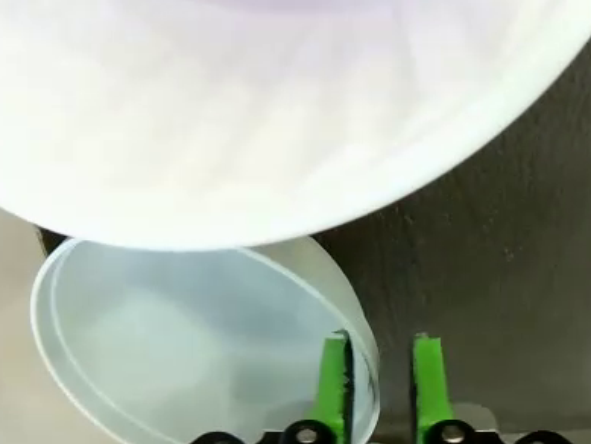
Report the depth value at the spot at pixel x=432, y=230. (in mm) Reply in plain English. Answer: Roughly 187mm from the viewpoint.
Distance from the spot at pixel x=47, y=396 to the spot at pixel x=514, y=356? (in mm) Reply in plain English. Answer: Straight line: 248mm.
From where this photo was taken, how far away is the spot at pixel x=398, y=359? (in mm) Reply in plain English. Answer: Depth: 223mm.
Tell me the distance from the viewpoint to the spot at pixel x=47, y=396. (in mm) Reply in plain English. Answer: That's 283mm.
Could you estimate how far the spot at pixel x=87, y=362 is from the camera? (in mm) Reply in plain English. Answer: Roughly 188mm from the viewpoint.
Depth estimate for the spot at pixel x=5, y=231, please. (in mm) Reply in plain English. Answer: The camera is 222mm from the spot at pixel x=5, y=231.
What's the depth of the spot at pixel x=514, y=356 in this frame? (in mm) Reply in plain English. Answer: Close to 214mm.
